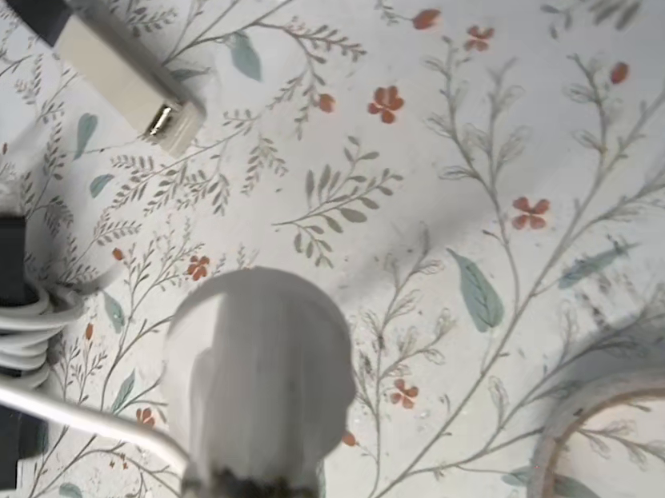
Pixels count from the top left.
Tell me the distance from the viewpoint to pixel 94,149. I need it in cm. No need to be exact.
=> 34 cm
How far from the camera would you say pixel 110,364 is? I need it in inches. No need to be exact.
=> 12 in
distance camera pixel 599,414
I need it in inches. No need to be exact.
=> 8 in
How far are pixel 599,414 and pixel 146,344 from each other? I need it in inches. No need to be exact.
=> 9 in
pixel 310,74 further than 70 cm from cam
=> No
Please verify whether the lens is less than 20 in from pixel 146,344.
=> Yes
